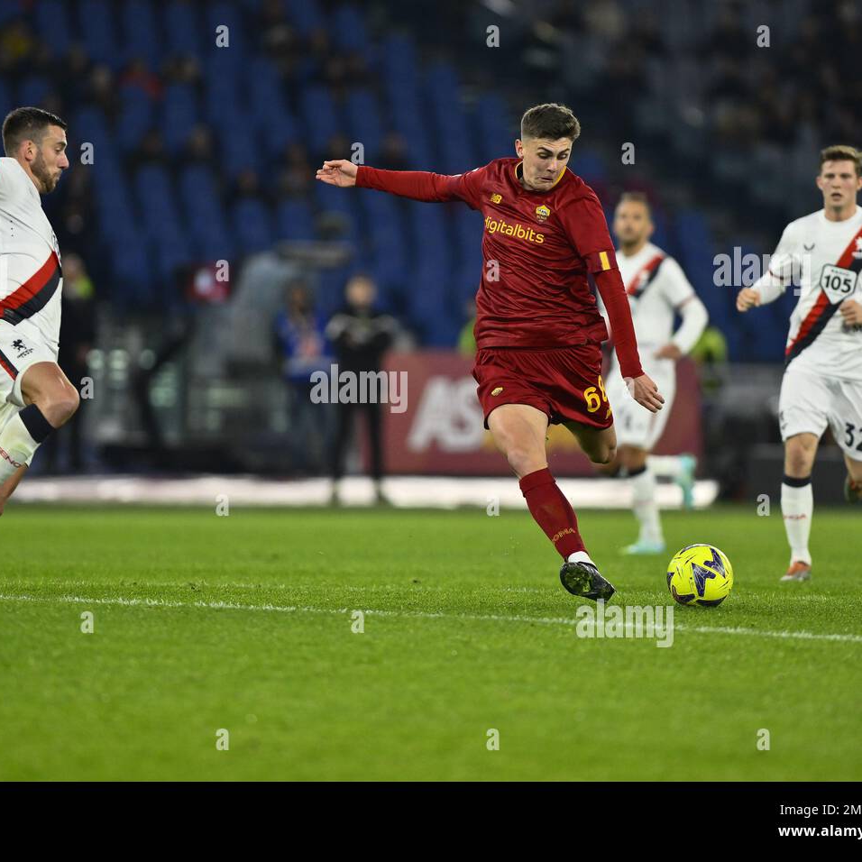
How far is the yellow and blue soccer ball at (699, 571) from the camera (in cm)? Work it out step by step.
Endpoints: (666, 575), (733, 575)
True size ≈ 28.9 cm
Size in the image = 733 − 666 = 67 px
Focal length ≈ 1700 px
Distance = focal length × true size / size in the image = 1700 × 28.9 / 67 = 733.3 cm
